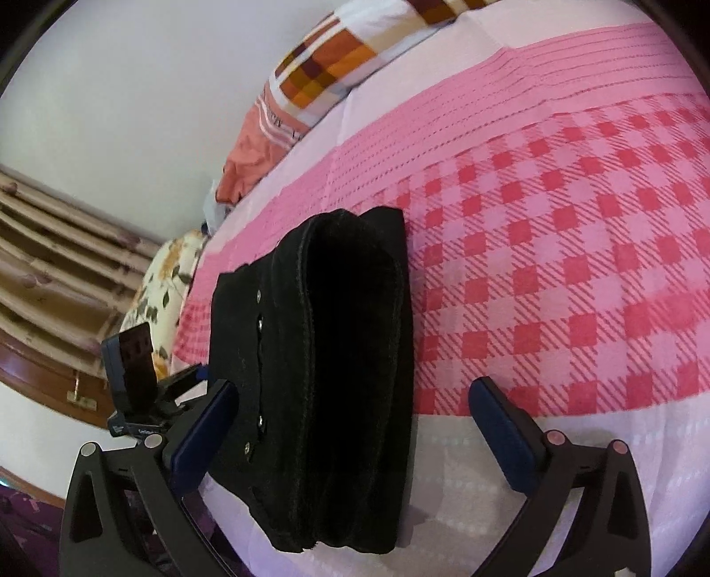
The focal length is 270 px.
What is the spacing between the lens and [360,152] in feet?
0.794

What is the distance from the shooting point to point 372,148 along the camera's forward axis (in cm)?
22.8

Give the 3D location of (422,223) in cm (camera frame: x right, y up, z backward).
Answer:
(4.2, 4.8, -16.1)

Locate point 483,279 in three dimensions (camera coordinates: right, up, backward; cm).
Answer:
(6.3, 1.1, -12.2)

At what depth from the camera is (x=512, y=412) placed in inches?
3.04

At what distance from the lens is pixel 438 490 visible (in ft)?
0.335

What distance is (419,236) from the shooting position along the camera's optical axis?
0.160 metres

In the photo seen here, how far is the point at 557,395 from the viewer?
0.265 feet

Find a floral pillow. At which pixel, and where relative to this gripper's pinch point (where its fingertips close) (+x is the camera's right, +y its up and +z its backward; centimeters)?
[163,284], offset (-62.4, 9.4, -61.3)

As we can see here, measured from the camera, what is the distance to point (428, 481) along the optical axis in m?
0.108

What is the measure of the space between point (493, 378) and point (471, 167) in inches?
4.78

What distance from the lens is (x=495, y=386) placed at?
9.3 cm

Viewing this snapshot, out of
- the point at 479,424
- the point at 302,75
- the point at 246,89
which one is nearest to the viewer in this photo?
the point at 479,424

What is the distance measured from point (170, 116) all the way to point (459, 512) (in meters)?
0.903

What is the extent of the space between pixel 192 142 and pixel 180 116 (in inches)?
3.97

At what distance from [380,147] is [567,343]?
0.215m

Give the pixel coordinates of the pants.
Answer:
(346,355)

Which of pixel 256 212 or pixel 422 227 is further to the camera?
pixel 256 212

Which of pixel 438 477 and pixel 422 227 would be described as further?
pixel 422 227
